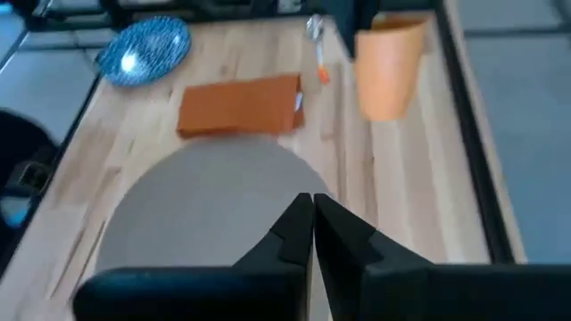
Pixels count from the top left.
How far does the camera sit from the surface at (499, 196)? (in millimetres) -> 402 mm
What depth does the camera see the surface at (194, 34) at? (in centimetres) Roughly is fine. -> 68 cm
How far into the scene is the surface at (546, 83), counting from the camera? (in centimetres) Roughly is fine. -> 151 cm
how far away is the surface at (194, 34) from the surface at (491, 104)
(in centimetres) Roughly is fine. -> 153 cm
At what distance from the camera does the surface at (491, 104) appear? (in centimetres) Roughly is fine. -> 149 cm
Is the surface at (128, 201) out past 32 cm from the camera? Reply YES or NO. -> YES
